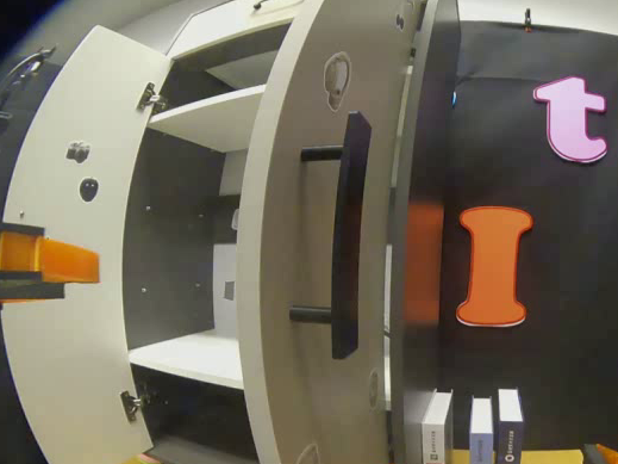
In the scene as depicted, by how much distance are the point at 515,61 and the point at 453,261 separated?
2.141 ft

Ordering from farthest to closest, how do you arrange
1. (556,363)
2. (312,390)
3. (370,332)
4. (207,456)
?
1. (556,363)
2. (207,456)
3. (370,332)
4. (312,390)

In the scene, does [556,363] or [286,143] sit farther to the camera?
[556,363]

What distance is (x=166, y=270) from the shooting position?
75.2cm

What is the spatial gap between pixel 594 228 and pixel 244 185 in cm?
82.8

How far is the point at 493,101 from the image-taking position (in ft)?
2.746

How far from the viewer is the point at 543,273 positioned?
2.376 ft

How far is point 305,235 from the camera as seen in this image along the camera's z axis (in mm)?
233

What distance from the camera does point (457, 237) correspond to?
81.9 centimetres

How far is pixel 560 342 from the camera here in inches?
26.90

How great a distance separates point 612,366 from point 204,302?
3.243 feet

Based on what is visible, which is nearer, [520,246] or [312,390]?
[312,390]

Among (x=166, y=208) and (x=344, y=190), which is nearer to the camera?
(x=344, y=190)

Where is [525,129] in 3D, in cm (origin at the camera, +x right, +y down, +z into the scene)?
(49.0, -30.7, 79.1)

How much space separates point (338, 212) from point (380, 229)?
8.03 inches

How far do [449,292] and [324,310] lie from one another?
2.275 feet

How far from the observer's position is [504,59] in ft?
2.799

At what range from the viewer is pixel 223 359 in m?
0.602

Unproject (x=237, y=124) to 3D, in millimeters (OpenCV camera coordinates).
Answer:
(-159, -234, 719)

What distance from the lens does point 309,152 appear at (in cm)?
21.9

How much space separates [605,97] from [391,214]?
800mm

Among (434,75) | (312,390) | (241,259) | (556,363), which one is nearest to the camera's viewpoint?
(241,259)

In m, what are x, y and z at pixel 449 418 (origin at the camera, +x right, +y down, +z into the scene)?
(0.218, 0.360, 0.542)
